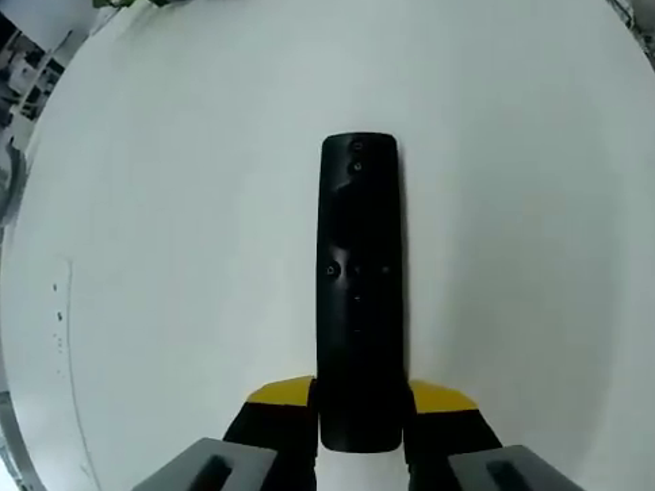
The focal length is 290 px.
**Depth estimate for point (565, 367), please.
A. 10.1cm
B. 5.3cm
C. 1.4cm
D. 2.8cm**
A

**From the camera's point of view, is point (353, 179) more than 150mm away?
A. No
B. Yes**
A

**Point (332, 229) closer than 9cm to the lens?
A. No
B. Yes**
A

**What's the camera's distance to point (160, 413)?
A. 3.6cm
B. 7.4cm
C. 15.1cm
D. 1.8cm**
C

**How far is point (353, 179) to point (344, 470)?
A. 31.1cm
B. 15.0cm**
B

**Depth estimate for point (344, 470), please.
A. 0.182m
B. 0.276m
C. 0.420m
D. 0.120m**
D

